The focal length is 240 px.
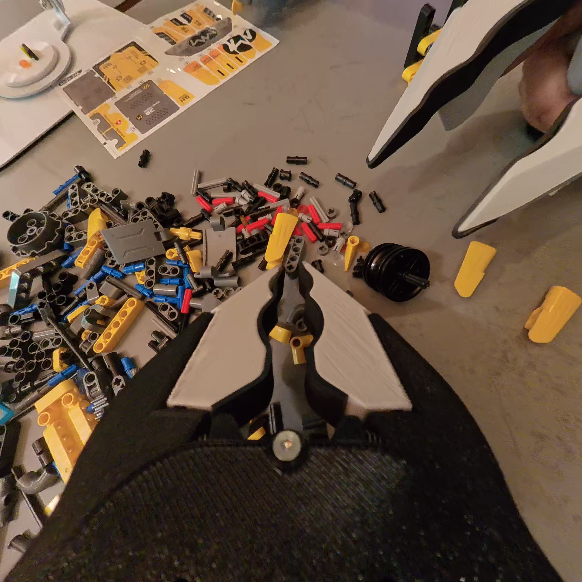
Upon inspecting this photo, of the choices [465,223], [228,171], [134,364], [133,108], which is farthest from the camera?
[133,108]

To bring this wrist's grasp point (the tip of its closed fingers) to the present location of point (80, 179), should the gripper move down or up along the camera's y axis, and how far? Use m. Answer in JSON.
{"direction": "up", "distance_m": 0.078}

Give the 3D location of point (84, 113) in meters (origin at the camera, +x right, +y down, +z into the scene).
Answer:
(-0.193, -0.166, 0.228)

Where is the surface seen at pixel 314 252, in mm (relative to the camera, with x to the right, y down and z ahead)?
(16, -27, 169)

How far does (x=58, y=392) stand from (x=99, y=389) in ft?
0.10

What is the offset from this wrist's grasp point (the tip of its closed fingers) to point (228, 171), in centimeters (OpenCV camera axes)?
(-5.1, -8.2, 4.5)

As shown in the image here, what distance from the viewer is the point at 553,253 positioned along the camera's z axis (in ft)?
0.50

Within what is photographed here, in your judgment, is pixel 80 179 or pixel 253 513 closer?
pixel 253 513

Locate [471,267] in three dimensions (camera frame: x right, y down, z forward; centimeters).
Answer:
(11.0, -1.5, 14.9)

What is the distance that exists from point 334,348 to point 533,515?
0.14m

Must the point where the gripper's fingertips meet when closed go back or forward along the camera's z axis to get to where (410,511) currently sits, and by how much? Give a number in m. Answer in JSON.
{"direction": "back", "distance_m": 0.109}

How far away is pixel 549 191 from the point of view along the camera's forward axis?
0.297 feet

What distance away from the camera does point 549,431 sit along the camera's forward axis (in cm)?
12.6

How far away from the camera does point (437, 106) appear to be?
0.12m

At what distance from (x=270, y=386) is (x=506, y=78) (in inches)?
11.66

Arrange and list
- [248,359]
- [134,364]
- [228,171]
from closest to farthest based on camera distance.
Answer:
1. [248,359]
2. [134,364]
3. [228,171]

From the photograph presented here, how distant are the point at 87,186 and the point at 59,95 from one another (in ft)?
0.43

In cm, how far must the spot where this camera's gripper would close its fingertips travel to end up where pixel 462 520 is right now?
12.7

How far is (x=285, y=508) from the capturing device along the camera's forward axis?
0.04 m

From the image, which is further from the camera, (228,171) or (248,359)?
(228,171)

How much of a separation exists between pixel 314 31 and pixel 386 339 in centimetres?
30.9

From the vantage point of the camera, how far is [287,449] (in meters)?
0.05

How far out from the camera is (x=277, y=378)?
0.15m

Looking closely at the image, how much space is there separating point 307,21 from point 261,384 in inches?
13.46

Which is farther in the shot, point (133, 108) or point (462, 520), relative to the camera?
point (133, 108)

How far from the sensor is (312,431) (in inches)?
5.31

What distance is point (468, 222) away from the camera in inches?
3.96
